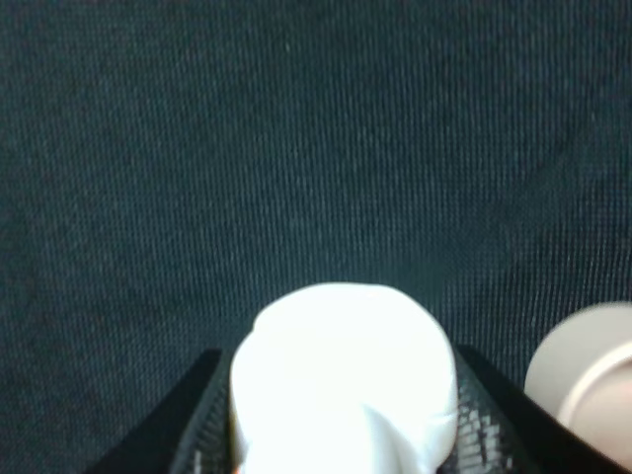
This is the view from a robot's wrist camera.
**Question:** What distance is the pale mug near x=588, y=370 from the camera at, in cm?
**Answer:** 15.6 centimetres

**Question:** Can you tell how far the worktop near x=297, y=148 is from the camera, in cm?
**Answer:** 19.1 centimetres

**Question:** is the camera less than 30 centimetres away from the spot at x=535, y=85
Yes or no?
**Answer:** Yes

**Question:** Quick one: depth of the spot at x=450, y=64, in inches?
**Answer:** 7.2 inches

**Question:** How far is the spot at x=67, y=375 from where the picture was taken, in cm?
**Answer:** 20.8 centimetres

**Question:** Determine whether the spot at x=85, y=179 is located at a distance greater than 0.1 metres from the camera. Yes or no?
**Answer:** Yes

